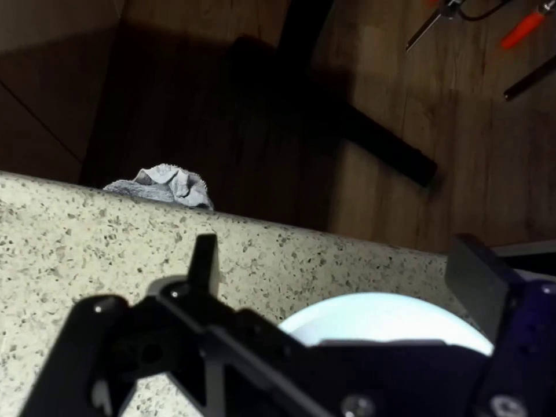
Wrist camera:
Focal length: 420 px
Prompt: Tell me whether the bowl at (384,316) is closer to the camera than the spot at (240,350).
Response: No.

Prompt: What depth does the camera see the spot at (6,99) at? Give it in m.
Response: 0.623 metres.

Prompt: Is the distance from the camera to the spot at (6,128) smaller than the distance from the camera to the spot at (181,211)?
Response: No.

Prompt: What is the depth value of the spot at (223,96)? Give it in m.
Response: 1.207 metres.

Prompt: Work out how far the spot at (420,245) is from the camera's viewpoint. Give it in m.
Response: 1.224 metres.

